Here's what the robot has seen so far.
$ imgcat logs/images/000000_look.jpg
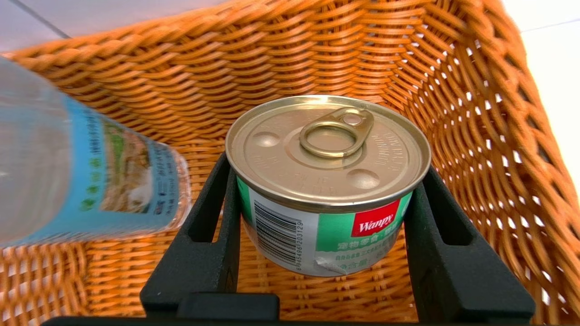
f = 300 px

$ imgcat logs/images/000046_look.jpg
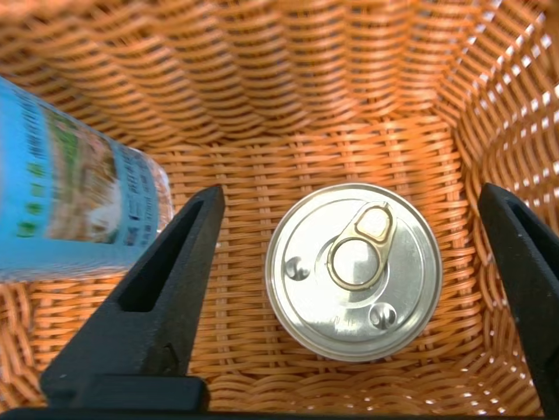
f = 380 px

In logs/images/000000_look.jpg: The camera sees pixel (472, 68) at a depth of 135mm.
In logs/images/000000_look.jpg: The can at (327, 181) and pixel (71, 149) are 94mm apart.
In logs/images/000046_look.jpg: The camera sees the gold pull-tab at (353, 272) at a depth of 142mm.
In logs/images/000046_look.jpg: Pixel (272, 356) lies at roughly 183mm from the camera.
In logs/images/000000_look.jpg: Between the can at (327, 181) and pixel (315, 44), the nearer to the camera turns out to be the can at (327, 181).
